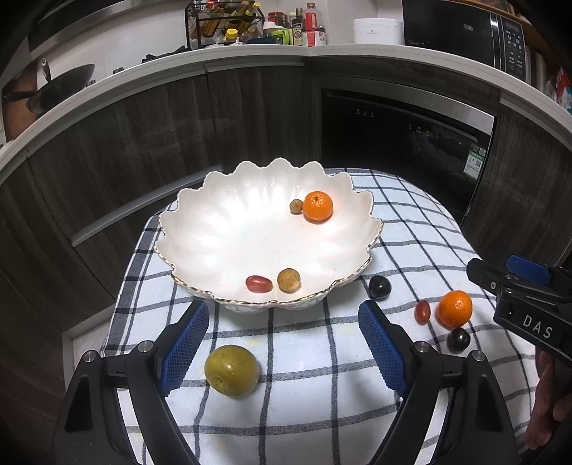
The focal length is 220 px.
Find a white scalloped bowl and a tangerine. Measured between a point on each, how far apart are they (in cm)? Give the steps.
White scalloped bowl: at (231, 230), depth ~ 33.5 cm
Tangerine: at (318, 205), depth ~ 31.6 cm
Difference across the image ~ 13.7 cm
Depth difference = 33.5 - 31.6 = 1.9 cm
Total distance = sqrt(difference across the image**2 + depth difference**2) = sqrt(13.7**2 + 1.9**2) = 13.8 cm
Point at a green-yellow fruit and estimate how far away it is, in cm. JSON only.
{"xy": [231, 368], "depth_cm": 15.0}
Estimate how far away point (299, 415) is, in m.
0.151
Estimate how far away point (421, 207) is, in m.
0.355
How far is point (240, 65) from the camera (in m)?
0.492
